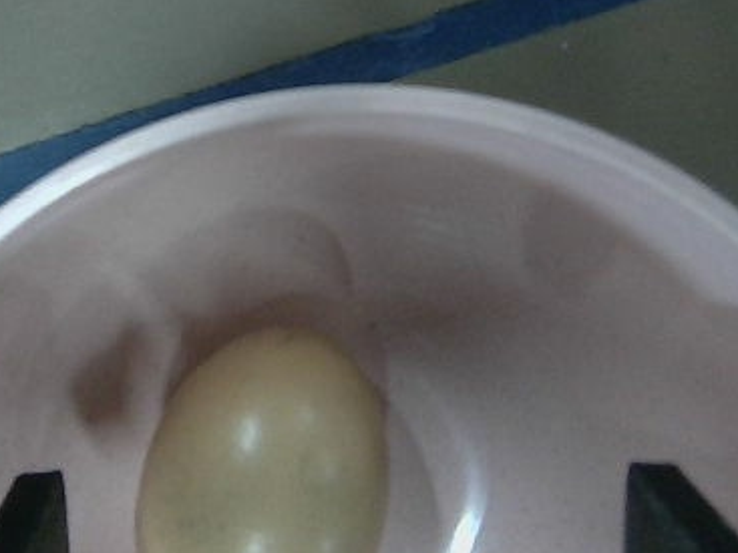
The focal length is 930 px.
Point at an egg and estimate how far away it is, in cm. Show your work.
Location: (264, 479)
Opposite edges: (141, 483), (387, 483)
Size in pixels = 387 − 141 = 246 px
Physical size ≈ 4.2 cm
Depth = focal length × physical size ÷ size in pixels = 930 × 4.2 ÷ 246 = 15.9 cm
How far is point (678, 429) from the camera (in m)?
0.169
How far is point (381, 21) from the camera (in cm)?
18.2
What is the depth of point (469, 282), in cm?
17.4
